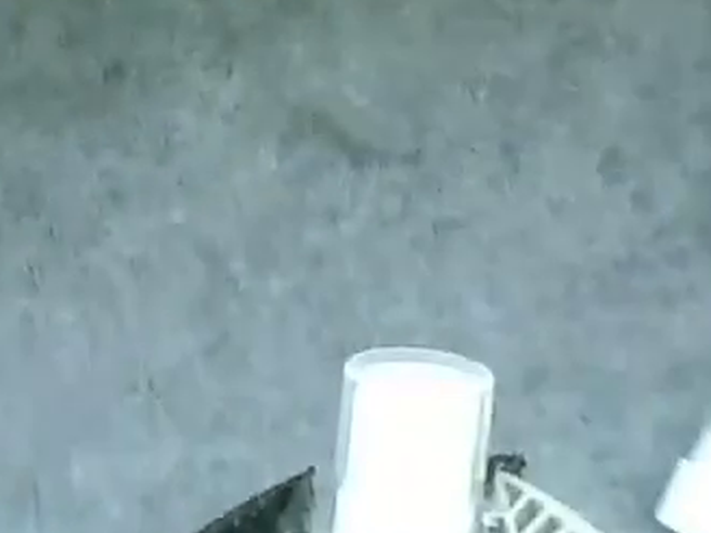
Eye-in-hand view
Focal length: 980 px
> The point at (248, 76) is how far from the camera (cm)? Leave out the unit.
26.8
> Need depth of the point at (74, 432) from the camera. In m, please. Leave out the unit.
0.277
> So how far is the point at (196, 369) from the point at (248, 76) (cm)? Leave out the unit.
8.0
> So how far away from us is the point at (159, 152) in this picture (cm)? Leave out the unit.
27.3
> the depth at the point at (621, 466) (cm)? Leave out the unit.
24.5
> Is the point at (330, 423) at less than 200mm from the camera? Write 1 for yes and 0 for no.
0
